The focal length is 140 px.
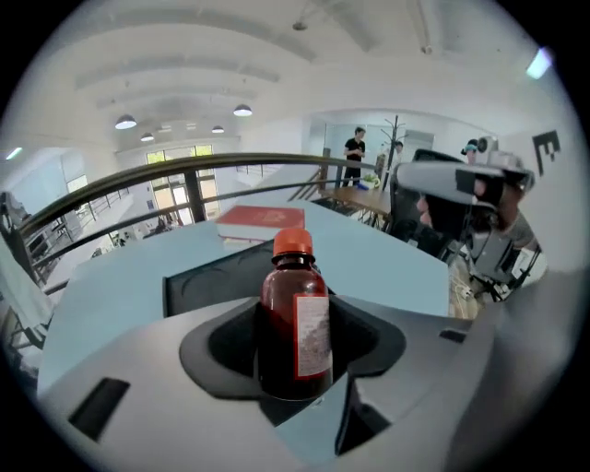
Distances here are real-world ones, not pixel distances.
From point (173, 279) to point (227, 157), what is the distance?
28.05 inches

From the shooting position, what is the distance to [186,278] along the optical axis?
21.0 centimetres

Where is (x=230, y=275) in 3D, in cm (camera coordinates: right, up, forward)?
(-11.2, -7.7, 23.2)

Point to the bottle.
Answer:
(296,319)

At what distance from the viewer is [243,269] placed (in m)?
0.25

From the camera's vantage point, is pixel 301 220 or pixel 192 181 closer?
pixel 301 220

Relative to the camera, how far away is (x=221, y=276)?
228 mm

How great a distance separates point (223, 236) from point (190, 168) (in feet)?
1.46

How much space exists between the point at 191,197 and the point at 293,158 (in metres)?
0.74

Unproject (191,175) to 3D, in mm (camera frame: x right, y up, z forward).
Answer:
(-529, 297, 596)

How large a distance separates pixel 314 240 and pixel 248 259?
0.25 metres

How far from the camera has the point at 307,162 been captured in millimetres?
1066

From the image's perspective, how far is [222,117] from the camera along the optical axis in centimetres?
467.8

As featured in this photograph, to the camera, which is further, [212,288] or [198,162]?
[198,162]

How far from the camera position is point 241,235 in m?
0.44

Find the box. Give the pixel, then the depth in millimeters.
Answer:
(207, 277), 221 millimeters

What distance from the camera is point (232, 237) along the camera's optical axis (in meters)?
0.45

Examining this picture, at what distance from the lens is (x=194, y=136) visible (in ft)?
14.55

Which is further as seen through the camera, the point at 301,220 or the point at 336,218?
the point at 336,218
